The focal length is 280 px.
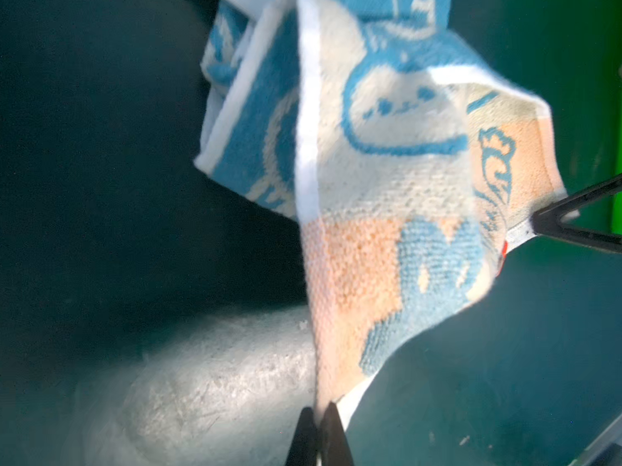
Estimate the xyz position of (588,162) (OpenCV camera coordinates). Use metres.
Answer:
(0.271, -0.064, 0.266)

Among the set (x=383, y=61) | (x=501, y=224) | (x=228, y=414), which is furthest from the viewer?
(x=501, y=224)

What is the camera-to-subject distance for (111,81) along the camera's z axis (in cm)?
10.8

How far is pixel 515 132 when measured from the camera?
0.180 m

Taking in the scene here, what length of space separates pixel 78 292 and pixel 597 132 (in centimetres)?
41.8

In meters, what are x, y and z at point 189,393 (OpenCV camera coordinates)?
(-0.056, 0.070, 0.129)

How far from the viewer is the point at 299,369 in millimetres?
152

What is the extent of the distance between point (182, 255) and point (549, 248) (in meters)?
0.305

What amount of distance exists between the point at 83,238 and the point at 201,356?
2.61 inches

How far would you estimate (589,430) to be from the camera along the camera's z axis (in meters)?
0.331

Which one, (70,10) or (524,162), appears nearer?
(70,10)

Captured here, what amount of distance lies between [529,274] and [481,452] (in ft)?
0.500

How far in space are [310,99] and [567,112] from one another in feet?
0.932

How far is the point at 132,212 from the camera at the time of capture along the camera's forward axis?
0.114m

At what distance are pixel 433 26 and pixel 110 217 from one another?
0.158m

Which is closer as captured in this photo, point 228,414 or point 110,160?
point 110,160

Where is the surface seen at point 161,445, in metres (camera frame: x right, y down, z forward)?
(-0.067, 0.090, 0.126)

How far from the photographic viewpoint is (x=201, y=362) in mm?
130

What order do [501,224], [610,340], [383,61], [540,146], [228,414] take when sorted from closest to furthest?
1. [383,61]
2. [228,414]
3. [501,224]
4. [540,146]
5. [610,340]

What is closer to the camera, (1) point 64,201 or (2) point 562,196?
(1) point 64,201

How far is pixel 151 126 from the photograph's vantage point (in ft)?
0.374

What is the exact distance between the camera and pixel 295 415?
15.4cm

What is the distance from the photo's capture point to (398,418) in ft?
0.620
